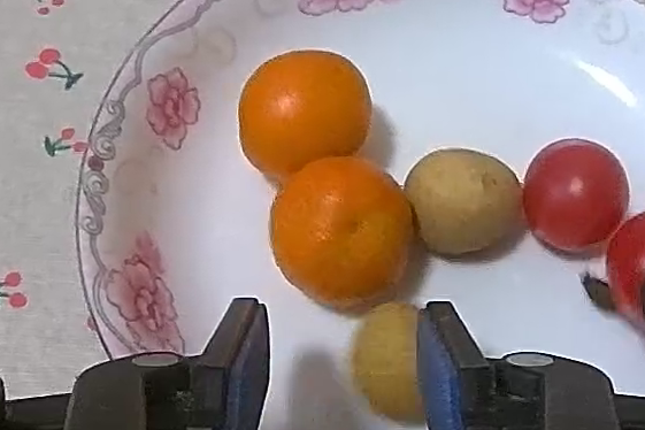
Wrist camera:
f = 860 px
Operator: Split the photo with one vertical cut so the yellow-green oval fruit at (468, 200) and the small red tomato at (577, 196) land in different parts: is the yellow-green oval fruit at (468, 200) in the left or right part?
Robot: Left
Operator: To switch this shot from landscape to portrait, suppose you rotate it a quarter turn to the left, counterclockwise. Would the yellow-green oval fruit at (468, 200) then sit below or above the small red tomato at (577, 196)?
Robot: Below
